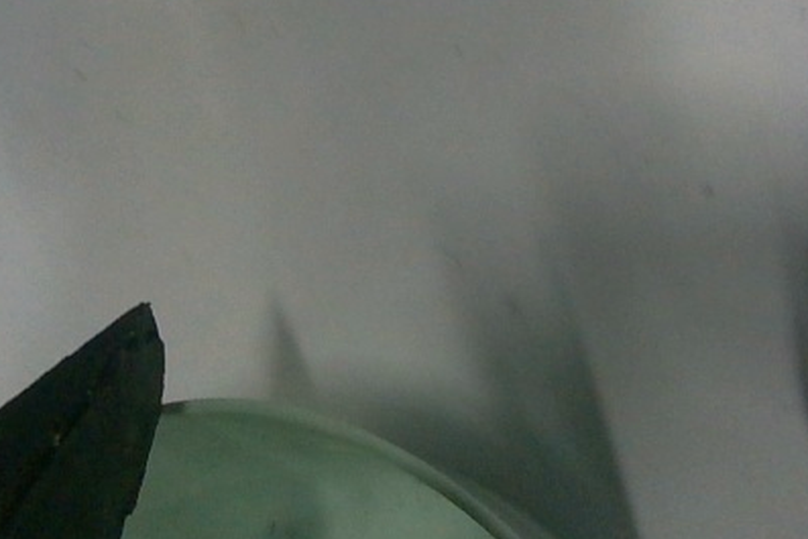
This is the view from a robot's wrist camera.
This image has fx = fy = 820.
Which way, and how far, should the hand shift sideways to be centered on the green bowl at (314, 525) in centimetres? Use a full sentence. -> The left-right offset of the green bowl at (314, 525) with respect to the end effector is 2.9 cm to the left.
